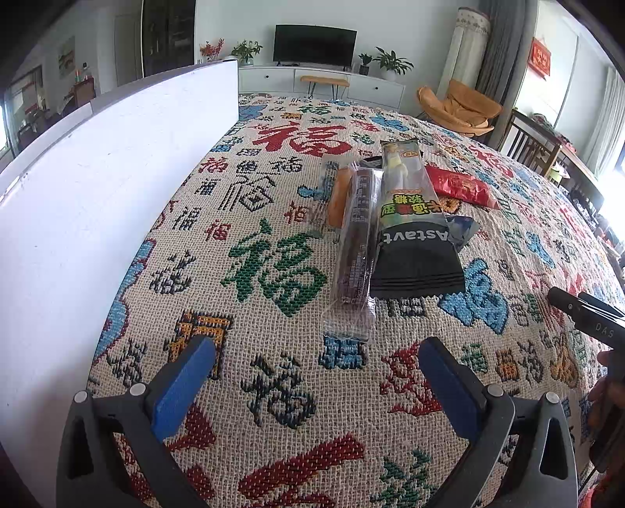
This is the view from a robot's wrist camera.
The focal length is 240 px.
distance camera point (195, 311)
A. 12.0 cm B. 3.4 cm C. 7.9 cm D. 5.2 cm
A
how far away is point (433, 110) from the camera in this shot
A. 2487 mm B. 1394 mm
B
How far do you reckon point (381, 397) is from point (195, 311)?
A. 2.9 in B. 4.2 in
B
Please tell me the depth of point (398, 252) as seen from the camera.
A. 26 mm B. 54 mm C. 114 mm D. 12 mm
C
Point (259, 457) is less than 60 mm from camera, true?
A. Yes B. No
B
